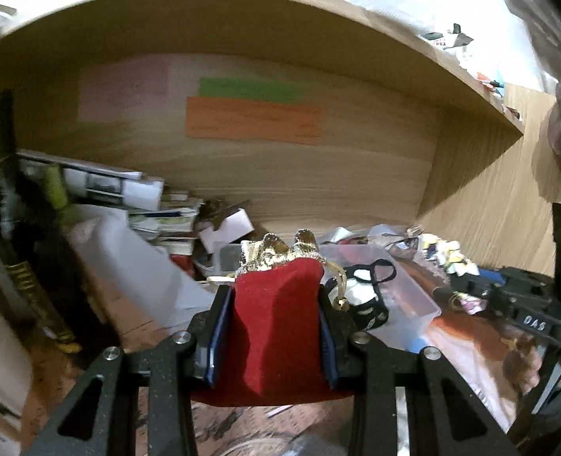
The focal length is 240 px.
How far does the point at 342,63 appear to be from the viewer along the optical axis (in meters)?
0.258

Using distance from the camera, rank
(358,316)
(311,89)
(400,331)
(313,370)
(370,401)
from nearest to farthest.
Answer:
(370,401)
(313,370)
(400,331)
(358,316)
(311,89)

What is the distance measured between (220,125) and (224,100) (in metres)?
0.037

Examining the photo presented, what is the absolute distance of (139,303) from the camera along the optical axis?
221mm

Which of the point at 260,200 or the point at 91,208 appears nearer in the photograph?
the point at 91,208

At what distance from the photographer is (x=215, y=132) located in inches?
12.86

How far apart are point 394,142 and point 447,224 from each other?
0.219 metres

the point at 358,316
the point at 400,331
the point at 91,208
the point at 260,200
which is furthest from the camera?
the point at 260,200

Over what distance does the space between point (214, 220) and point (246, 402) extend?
255 millimetres

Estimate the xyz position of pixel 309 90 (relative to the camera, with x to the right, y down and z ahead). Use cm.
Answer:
(4.7, -21.6, 33.3)

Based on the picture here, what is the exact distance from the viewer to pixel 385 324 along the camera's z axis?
26.8 centimetres

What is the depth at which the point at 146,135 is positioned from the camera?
29.4 cm

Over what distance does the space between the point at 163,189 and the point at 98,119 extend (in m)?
0.156

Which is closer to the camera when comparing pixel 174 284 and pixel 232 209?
pixel 174 284

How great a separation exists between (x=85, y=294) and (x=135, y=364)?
0.169 m

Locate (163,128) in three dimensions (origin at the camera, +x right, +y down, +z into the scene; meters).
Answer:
(-0.167, -0.145, 0.298)

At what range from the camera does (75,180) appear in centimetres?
17.4

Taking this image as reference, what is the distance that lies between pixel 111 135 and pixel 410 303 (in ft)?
1.594

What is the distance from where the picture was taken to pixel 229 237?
33.0cm

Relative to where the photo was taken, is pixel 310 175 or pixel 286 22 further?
pixel 310 175

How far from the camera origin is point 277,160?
1.242 ft

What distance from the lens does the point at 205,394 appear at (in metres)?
0.075

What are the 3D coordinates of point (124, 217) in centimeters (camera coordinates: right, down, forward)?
(-16.1, -1.1, 21.3)
